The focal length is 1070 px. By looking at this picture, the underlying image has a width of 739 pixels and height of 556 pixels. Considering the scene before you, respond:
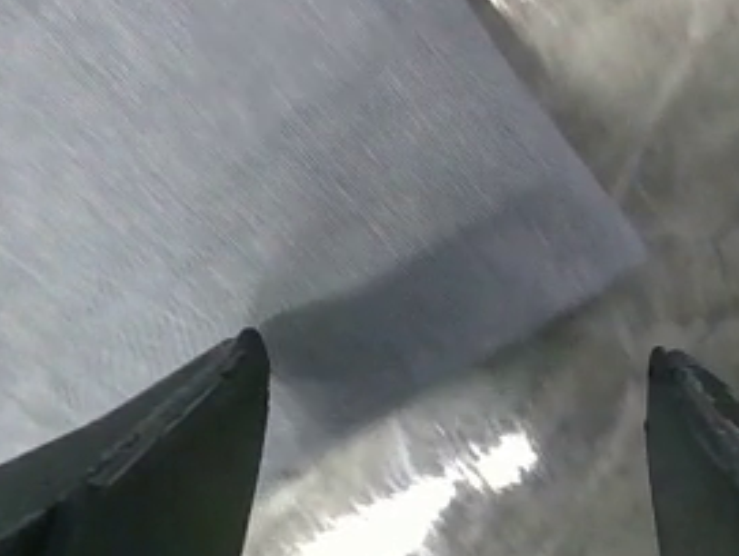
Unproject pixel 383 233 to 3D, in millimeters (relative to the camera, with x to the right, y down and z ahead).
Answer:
(2, -6, 149)

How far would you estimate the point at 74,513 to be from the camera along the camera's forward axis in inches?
3.57

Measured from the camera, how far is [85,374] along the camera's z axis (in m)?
0.160

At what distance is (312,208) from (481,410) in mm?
43

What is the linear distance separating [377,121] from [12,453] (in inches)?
2.96

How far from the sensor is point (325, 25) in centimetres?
14.3

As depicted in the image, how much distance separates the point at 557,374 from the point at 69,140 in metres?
0.077

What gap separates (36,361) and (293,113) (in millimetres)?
53

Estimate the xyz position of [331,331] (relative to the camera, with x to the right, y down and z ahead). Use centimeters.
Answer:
(-0.5, 0.7, 15.4)

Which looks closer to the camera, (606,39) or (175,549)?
(175,549)

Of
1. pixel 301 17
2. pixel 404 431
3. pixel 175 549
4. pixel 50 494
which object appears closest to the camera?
pixel 50 494

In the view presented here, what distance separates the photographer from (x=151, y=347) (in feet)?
0.514

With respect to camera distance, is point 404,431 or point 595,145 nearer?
point 595,145

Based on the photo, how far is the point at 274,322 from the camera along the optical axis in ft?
0.505

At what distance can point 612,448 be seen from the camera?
0.527 ft

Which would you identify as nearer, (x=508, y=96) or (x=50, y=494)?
(x=50, y=494)

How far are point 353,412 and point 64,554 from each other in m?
0.082

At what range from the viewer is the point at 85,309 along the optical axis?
6.13 inches

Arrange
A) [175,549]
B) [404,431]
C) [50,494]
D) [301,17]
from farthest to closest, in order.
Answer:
[404,431] → [301,17] → [175,549] → [50,494]

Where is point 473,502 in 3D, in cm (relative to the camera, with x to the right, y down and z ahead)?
(1.7, 3.6, 17.1)

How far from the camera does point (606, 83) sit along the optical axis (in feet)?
0.481

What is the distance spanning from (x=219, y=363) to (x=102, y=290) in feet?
0.085

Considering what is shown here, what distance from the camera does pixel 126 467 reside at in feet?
0.334
